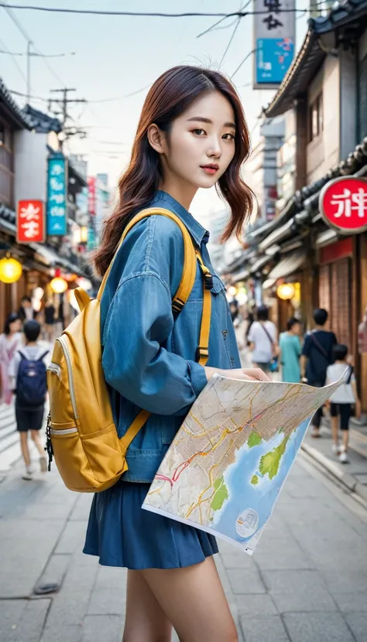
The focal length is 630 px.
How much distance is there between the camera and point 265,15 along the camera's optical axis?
13.5m

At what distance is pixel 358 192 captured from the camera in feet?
29.6

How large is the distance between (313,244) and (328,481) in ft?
32.1

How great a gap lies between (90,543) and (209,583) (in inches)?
17.1

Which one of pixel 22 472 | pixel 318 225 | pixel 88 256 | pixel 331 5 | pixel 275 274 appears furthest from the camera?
pixel 275 274

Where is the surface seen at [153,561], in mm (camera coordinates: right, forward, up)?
(-81, 1706, -654)

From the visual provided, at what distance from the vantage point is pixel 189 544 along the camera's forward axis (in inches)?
67.6

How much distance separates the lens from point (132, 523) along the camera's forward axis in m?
1.75

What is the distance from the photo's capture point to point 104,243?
2102 mm

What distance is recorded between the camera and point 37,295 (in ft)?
78.0

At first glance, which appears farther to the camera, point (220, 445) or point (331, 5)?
point (331, 5)

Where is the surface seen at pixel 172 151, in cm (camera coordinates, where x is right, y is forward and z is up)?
(-3, 194, 53)

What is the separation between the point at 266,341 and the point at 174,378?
38.7 ft

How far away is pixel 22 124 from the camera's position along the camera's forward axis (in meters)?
21.7

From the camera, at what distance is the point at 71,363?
5.47 feet

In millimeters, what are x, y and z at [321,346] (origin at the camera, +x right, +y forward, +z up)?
(2120, 9625, -386)

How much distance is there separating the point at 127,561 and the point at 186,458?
13.3 inches

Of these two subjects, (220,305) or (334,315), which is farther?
(334,315)

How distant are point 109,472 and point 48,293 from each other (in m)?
32.1

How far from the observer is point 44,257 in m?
22.2

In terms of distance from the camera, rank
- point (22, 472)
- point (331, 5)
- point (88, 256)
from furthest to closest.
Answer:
point (331, 5), point (22, 472), point (88, 256)

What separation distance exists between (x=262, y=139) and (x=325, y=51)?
14.9m
